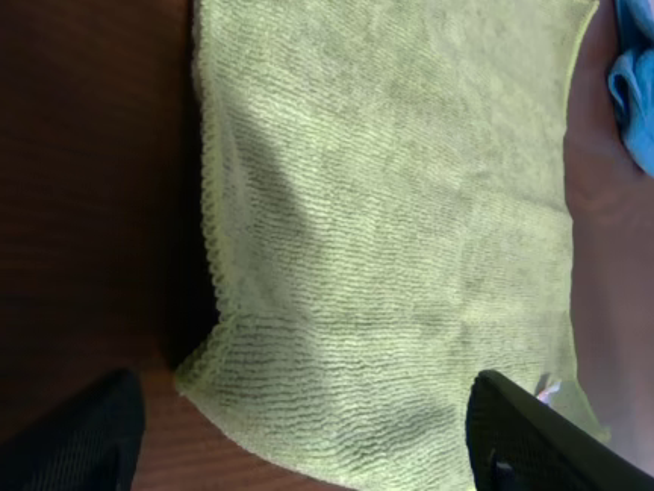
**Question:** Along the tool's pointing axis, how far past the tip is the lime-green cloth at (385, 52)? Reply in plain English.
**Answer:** The remaining forward travel before the fingers are even with the lime-green cloth at (385, 52) is 5.1 inches.

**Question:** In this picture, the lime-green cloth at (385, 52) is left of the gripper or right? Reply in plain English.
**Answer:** From the hand's current position, the lime-green cloth at (385, 52) is to the right.

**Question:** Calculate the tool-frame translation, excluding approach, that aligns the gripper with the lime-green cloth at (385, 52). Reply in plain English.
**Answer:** The sideways and vertical offset from the gripper's axis to the lime-green cloth at (385, 52) is 1.3 inches to the right and 1.8 inches up.

